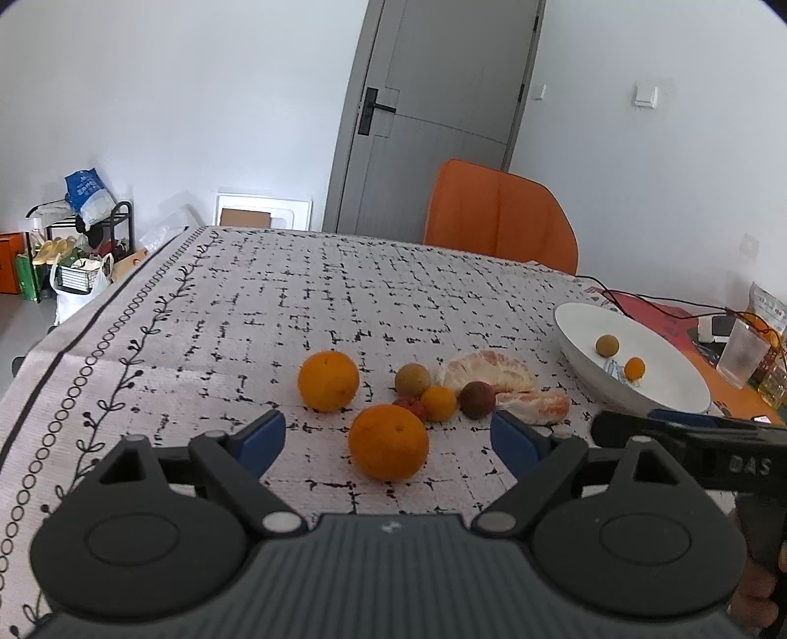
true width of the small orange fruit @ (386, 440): 1.6 in.
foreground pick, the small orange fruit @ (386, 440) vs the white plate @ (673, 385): The small orange fruit.
